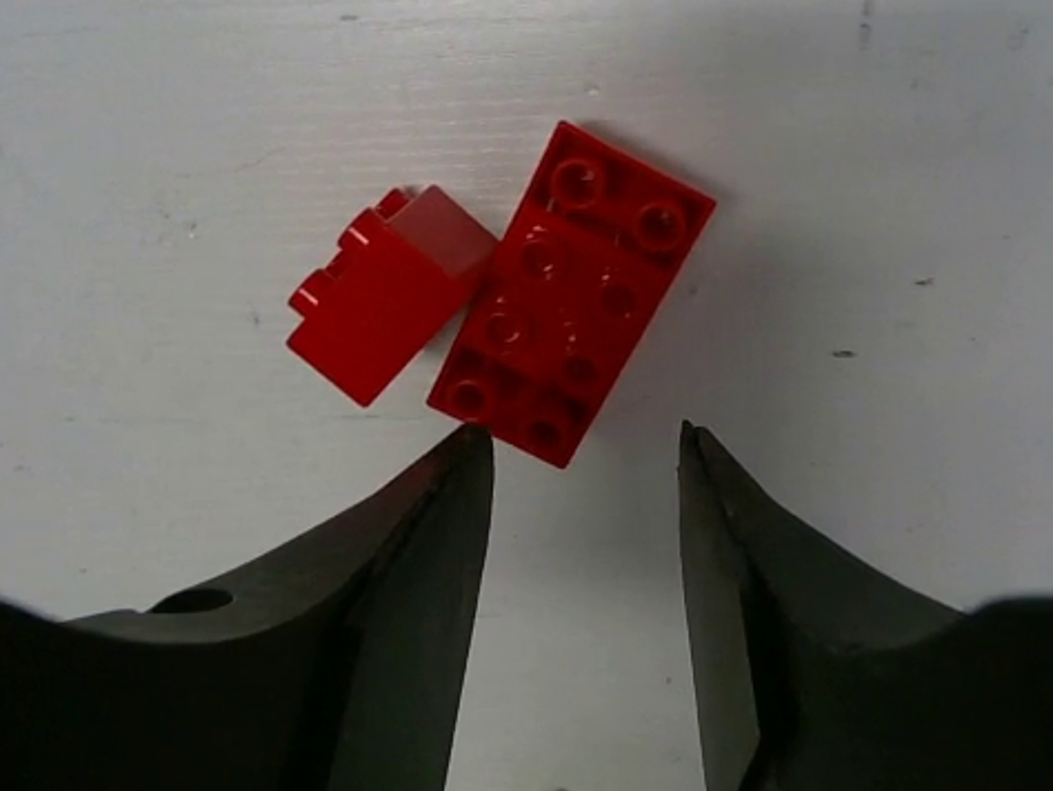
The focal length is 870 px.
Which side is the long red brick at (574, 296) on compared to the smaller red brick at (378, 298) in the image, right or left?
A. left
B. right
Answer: B
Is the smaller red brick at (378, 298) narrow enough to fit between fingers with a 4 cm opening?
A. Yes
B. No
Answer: A
